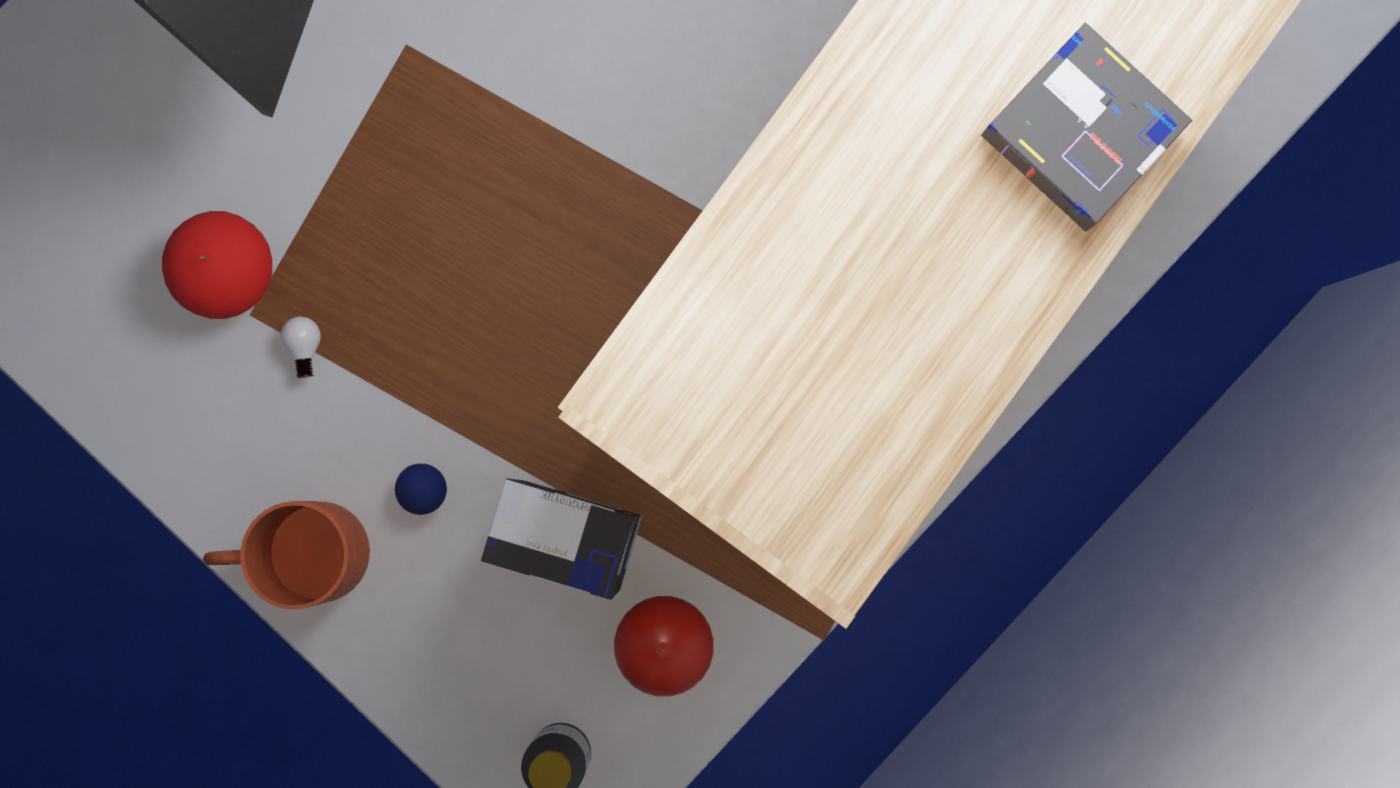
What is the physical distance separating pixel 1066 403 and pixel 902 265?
139.9cm

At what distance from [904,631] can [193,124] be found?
1.207 meters

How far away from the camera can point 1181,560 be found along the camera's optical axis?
1.949m

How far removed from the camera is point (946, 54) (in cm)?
112.6

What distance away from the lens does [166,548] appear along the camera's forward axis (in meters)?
2.464

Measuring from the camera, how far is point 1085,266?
3.672ft

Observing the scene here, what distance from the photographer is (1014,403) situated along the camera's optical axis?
1.563 meters

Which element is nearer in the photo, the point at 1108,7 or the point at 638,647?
the point at 1108,7

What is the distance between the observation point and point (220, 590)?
8.075 feet

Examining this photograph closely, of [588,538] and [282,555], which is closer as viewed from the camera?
[588,538]

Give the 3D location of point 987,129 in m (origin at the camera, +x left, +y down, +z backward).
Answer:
(-0.158, -0.145, -1.101)

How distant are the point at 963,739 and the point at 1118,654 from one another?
13.12 inches

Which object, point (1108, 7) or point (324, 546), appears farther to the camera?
point (324, 546)

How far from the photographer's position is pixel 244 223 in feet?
4.972

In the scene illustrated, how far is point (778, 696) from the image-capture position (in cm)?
245.4

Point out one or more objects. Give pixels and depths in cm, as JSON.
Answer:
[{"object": "bottle", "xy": [556, 757], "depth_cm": 143.2}]

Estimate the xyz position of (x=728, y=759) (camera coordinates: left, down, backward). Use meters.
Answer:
(-0.035, 0.447, -2.450)

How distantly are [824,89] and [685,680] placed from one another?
53.8 cm
